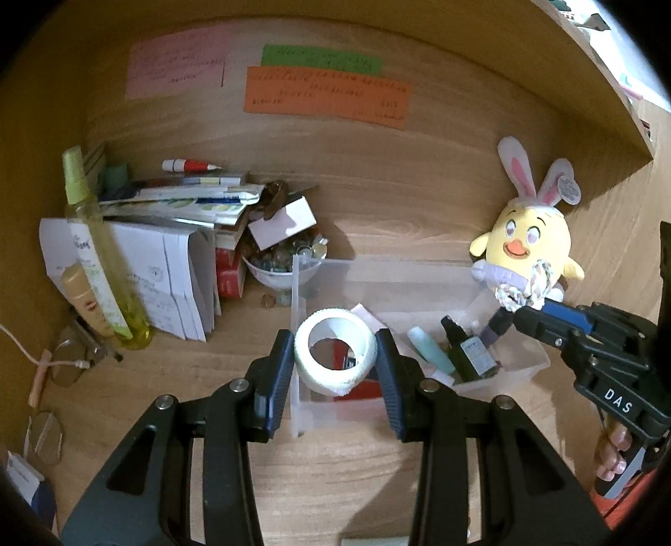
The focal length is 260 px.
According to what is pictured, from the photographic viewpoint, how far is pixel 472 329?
1.054 ft

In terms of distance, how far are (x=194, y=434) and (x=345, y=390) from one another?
2.78 inches

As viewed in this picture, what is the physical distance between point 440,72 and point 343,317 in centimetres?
34.6

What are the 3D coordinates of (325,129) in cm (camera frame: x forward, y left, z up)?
(29.1, 1.3, 17.9)

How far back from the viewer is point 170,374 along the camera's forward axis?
0.211m

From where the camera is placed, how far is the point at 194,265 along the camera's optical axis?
20.4cm

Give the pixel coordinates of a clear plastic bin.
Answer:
(299, 303)

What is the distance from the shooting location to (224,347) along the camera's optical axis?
253 mm

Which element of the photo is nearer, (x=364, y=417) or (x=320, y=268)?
(x=364, y=417)

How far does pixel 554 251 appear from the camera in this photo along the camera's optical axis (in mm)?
280

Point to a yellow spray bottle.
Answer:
[94, 248]

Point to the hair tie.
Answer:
[511,301]

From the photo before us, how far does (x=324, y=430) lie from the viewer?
0.198 m

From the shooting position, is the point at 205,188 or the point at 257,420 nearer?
the point at 257,420

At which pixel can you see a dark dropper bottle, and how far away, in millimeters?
(468, 350), 239 millimeters

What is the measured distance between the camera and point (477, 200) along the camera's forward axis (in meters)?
0.383

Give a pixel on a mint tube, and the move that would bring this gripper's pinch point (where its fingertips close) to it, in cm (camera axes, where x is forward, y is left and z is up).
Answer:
[429, 350], offset (13.6, -10.6, -5.4)

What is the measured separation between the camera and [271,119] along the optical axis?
0.272 m

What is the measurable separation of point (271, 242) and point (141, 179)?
226 mm

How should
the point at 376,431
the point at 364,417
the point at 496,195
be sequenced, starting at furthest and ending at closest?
the point at 496,195 → the point at 376,431 → the point at 364,417

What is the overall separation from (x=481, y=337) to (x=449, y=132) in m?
0.282

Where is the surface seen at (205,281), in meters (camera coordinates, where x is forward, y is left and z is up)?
(0.237, 0.131, -0.010)
